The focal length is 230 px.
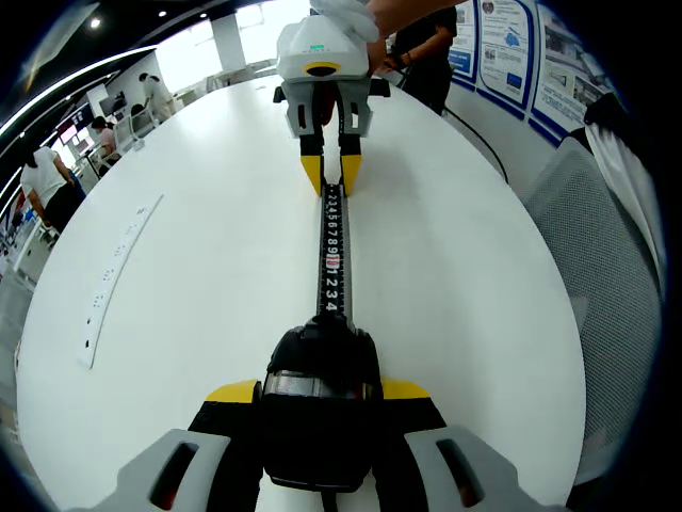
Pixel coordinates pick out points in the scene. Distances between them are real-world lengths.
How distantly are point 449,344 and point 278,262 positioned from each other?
157 millimetres

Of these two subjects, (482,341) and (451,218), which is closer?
(482,341)

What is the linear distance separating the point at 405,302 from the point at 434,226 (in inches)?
3.75

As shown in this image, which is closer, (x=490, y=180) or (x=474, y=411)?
(x=474, y=411)

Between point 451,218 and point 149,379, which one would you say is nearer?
point 149,379

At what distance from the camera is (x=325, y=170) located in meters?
0.28

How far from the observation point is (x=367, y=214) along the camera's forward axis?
0.736 ft

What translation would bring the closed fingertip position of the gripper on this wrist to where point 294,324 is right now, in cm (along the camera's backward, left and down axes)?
(-5.0, 2.8, -1.8)

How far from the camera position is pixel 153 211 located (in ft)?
0.89

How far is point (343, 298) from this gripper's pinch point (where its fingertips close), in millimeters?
63

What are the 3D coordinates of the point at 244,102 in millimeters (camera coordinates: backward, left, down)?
(-597, 292, -587)

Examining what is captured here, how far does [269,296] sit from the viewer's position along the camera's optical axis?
0.592 ft

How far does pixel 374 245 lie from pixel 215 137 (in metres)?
0.47

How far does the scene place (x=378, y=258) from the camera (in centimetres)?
19.4

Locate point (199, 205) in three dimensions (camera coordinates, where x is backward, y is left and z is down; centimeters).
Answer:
(-26.0, 17.1, -8.7)

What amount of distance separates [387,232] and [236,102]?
0.82 m

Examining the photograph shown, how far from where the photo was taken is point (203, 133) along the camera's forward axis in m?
0.45

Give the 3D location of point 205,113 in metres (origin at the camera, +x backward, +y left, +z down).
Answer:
(-0.618, 0.468, -0.598)

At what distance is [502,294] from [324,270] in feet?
0.55

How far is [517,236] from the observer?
0.20 meters

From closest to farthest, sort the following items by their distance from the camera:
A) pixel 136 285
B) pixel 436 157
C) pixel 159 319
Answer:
pixel 159 319 < pixel 136 285 < pixel 436 157

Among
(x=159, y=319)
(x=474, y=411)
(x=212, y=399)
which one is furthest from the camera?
(x=159, y=319)

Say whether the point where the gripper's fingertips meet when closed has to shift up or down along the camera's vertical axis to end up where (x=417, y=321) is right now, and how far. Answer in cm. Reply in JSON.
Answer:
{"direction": "up", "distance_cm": 1.9}

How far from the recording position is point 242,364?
0.491ft

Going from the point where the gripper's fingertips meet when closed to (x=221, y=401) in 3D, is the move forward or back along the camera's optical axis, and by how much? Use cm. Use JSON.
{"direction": "back", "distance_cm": 3.9}

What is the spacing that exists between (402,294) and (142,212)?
401 mm

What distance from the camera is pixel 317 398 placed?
0.07m
